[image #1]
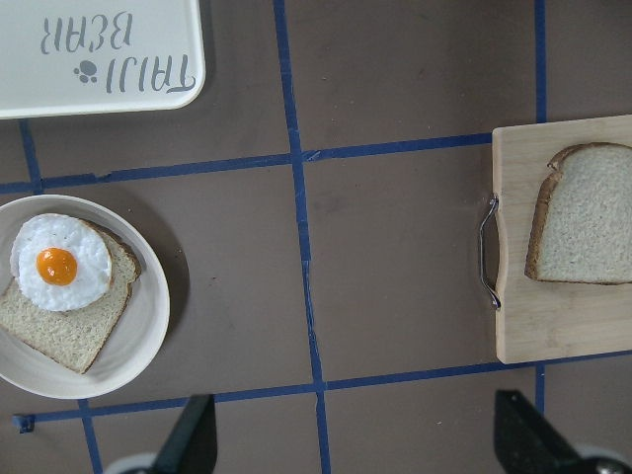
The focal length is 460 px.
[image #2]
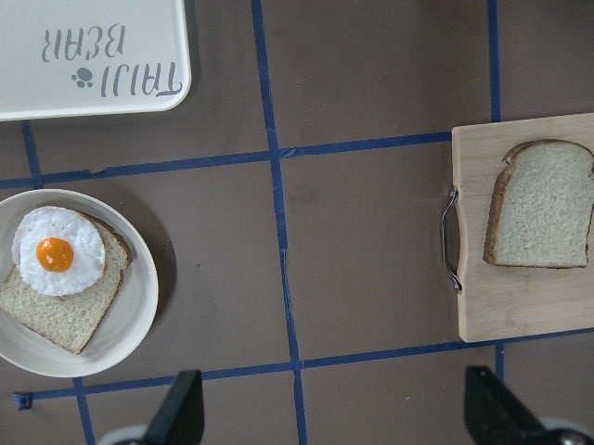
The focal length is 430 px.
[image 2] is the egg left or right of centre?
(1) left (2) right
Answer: 1
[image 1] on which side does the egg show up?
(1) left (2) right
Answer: 1
